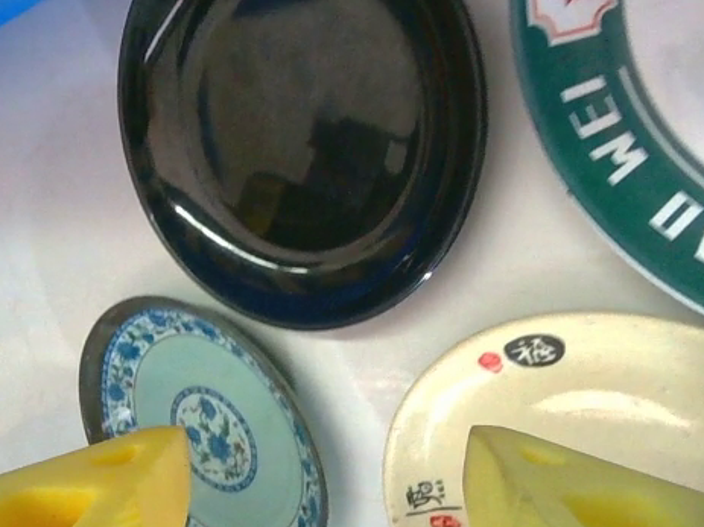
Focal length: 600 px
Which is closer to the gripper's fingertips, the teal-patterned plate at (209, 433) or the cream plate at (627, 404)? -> It would be the cream plate.
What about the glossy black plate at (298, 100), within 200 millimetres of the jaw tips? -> Yes.
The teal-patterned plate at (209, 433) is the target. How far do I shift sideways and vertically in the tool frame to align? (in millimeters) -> To center the teal-patterned plate at (209, 433) on the tool axis, the gripper moves 55 millimetres to the left and 135 millimetres down.
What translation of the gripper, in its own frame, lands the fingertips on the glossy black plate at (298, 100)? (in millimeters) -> The fingertips will meet the glossy black plate at (298, 100) after a gripper-frame move of 10 millimetres to the left, 23 millimetres up and 140 millimetres forward.
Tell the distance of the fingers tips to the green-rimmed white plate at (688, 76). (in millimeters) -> Looks like 128 millimetres.
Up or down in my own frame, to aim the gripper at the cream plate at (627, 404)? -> To aim directly at the cream plate at (627, 404), the end effector must shift, in its own frame, down.
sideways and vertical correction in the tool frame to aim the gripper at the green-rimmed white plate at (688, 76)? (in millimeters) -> Go 89 millimetres to the right and 43 millimetres up.
